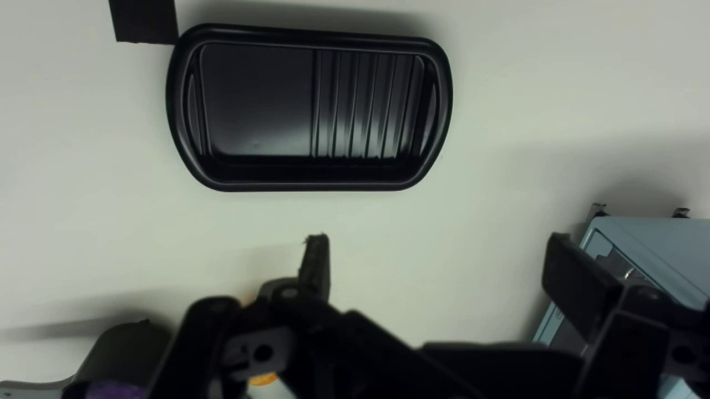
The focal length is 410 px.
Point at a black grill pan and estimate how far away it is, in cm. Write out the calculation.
Position in the image: (310, 185)
Edge pixels: (166, 104), (449, 123)
Apparent size = √((449 - 166)² + (123 - 104)²) = 284 px
Actual size ≈ 26.2 cm
Depth = focal length · actual size / apparent size = 410 · 26.2 / 284 = 37.8 cm
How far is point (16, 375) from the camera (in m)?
0.51
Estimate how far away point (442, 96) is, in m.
0.39
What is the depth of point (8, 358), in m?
0.50
